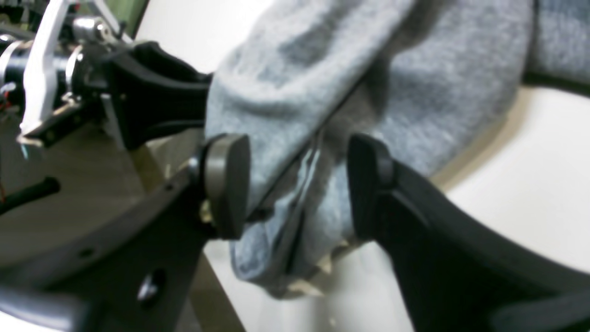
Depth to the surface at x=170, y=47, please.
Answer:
That's 12.2 in.
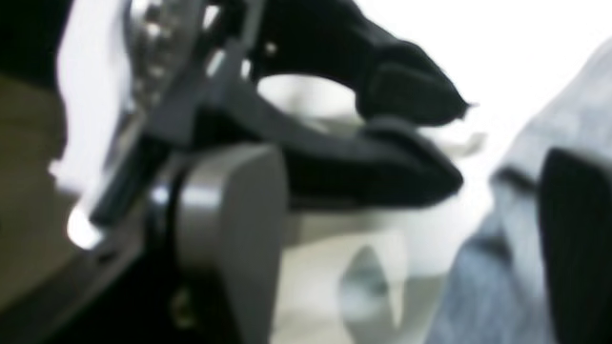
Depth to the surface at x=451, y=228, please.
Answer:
That's 9.1 in.
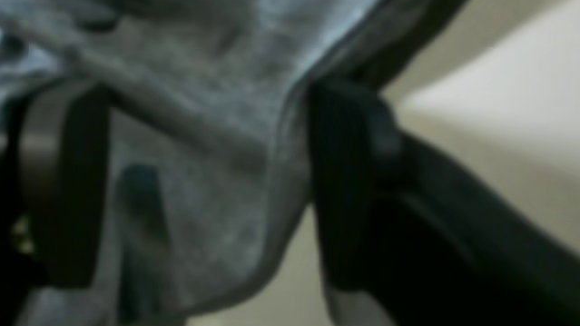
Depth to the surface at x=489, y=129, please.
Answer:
That's 4.7 in.
